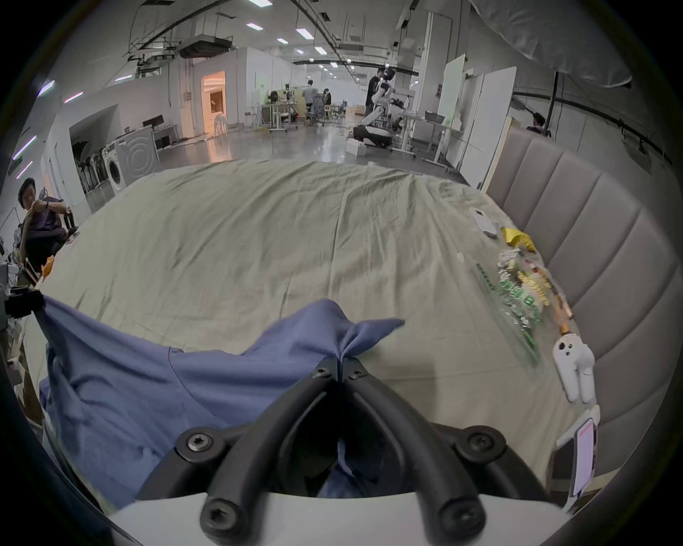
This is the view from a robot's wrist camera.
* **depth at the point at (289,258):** 32.8 cm
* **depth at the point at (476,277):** 33.8 cm
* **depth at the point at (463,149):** 238.8 cm
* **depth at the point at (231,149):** 307.0 cm
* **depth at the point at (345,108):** 494.1 cm
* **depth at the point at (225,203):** 44.9 cm
